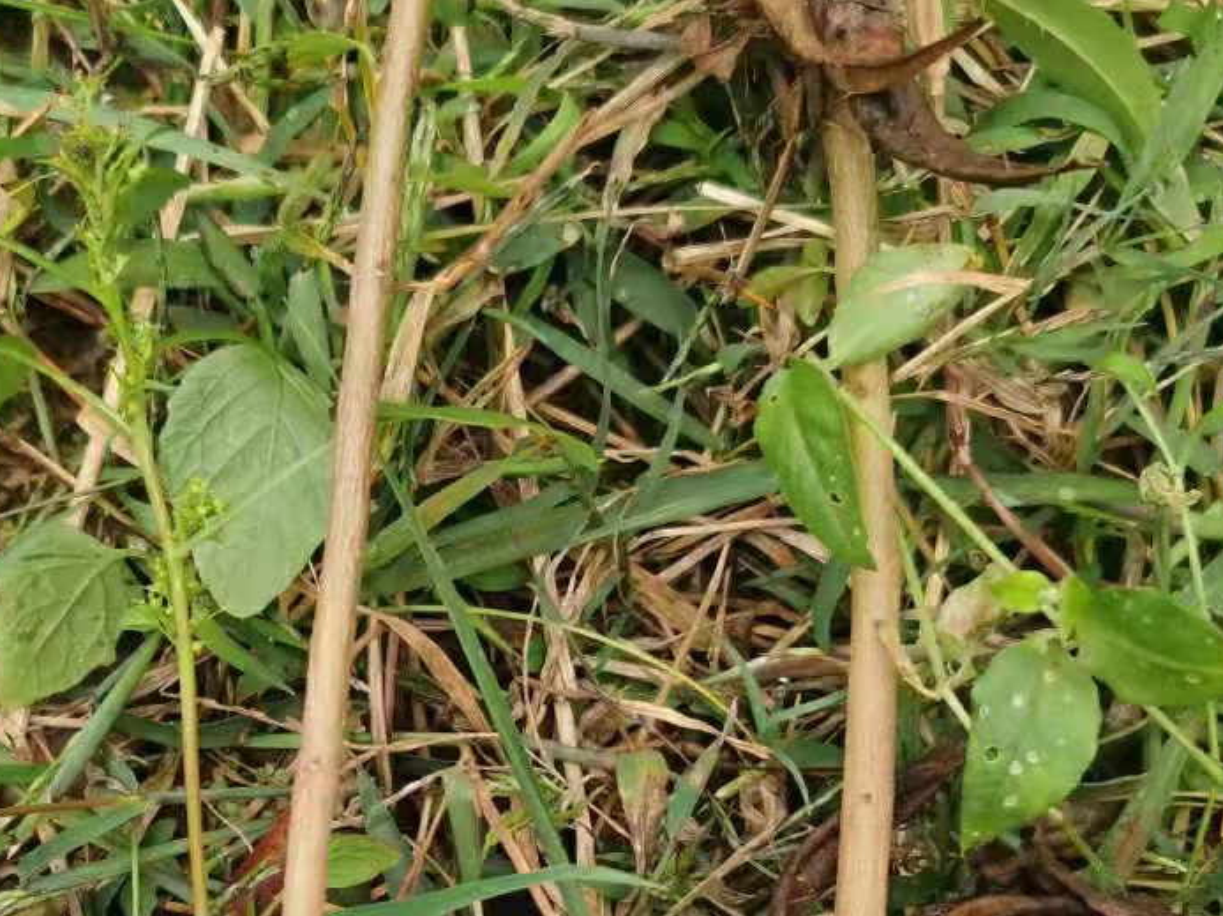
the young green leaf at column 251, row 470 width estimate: 3.0 cm.
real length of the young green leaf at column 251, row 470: 4.8 cm.
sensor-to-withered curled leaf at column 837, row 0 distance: 43.2 cm.
